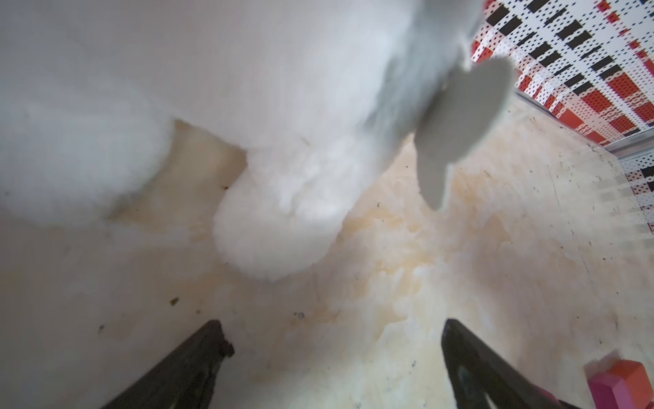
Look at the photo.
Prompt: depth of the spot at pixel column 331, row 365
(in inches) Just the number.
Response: 4.6

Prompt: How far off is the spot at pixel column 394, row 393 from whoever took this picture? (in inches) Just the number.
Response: 5.0

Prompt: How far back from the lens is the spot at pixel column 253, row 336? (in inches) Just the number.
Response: 4.1

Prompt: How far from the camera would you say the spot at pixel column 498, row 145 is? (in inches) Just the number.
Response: 10.5

